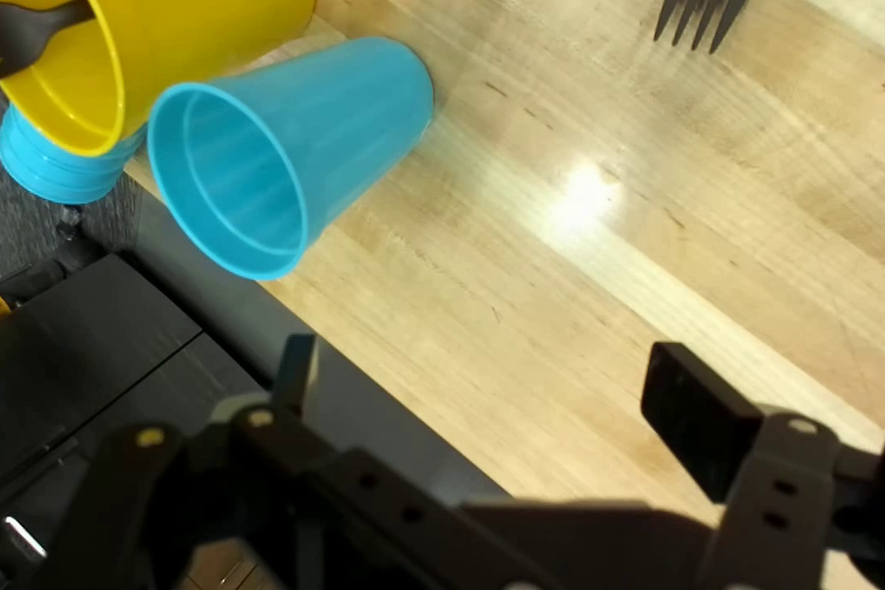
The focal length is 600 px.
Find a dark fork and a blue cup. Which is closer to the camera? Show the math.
Dark fork: pixel (14, 29), depth: about 23.5 cm
Blue cup: pixel (279, 138), depth: about 18.9 cm
Compare the depths: 18.9 < 23.5
Answer: blue cup
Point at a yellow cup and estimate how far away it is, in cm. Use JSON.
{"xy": [156, 43], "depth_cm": 21.3}
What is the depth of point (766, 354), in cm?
26.2
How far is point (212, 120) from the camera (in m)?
0.24
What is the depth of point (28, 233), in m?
2.90
